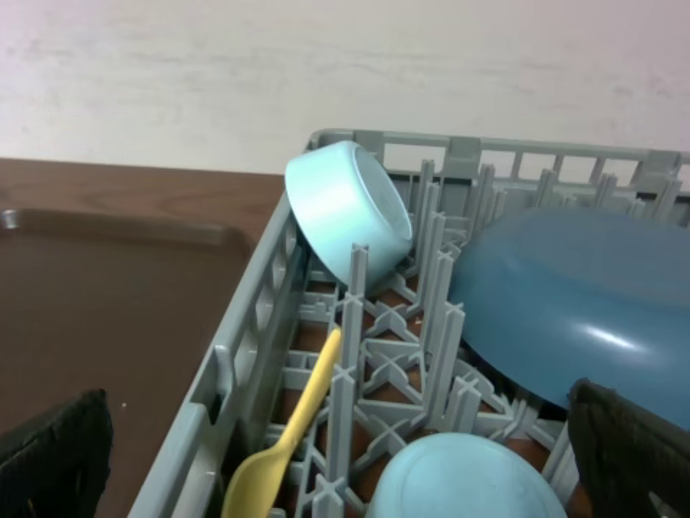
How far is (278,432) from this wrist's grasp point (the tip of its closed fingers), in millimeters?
184

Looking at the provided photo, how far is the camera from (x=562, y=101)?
0.557m

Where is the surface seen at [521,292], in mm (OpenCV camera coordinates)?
(95, 18, 254)

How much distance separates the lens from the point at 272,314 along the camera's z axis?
0.918 ft

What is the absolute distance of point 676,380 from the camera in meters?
0.215

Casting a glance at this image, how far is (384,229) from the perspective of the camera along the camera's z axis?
1.064 ft

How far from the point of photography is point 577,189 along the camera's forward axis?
18.67 inches

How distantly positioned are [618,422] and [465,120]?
1.780ft

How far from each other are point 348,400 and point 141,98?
52.4 centimetres

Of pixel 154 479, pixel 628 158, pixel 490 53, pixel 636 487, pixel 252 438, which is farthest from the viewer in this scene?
pixel 490 53

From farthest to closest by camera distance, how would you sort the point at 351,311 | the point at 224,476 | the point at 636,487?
the point at 351,311
the point at 224,476
the point at 636,487

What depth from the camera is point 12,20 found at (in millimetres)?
538

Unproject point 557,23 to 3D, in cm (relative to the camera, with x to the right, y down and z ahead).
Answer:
(23.3, -25.9, 51.5)

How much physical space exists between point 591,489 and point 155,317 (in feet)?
1.102

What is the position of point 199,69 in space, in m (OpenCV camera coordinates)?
(-0.177, -0.229, 0.556)

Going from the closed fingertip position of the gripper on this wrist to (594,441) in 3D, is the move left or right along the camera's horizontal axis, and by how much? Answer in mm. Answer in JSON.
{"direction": "right", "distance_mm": 47}

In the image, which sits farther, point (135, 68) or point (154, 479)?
point (135, 68)

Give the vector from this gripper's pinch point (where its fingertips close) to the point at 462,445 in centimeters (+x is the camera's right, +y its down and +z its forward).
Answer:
(4.1, 2.7, 5.9)

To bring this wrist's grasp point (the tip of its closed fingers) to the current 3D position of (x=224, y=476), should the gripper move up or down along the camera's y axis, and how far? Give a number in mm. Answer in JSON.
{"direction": "down", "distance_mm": 63}

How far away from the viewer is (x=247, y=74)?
557mm

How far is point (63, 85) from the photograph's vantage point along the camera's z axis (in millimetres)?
574

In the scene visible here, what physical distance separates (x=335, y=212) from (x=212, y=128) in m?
0.349

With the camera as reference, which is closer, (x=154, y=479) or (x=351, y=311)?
(x=154, y=479)

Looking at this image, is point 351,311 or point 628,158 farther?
point 628,158

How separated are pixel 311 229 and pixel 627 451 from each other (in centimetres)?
25.7

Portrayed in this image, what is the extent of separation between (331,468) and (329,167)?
0.194 meters

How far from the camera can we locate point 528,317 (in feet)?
0.811
